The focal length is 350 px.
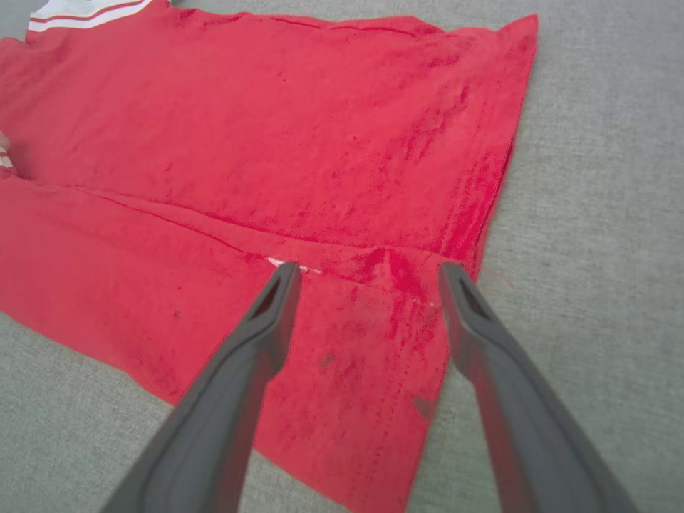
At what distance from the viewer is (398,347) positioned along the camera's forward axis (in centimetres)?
13.9

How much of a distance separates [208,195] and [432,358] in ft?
0.461

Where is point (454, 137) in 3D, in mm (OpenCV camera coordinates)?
(56, -59, 169)

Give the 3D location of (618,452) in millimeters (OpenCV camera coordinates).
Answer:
(97, 69, 113)

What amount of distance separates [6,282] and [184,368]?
0.138 m

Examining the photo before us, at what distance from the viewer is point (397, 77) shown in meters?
0.195

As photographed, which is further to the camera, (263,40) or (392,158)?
(263,40)

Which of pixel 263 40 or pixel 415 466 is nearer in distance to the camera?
pixel 415 466

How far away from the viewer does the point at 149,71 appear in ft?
0.838

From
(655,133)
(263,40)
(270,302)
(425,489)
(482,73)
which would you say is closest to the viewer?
(270,302)

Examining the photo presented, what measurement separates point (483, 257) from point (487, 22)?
15.8 centimetres

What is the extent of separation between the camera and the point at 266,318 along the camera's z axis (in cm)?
8.5

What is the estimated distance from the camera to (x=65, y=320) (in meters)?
0.184

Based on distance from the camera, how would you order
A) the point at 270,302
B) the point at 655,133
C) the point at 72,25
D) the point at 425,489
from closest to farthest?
the point at 270,302
the point at 425,489
the point at 655,133
the point at 72,25

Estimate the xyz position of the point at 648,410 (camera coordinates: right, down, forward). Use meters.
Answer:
(0.109, 0.055, 0.114)

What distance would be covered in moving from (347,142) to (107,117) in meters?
0.177

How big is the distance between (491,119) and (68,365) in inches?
9.62

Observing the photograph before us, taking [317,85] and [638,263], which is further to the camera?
[317,85]

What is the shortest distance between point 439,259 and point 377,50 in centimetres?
14.4

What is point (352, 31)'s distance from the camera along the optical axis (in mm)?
222

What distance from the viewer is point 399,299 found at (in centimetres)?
14.3

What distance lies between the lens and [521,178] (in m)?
0.155

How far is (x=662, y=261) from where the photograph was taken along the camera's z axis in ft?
0.424
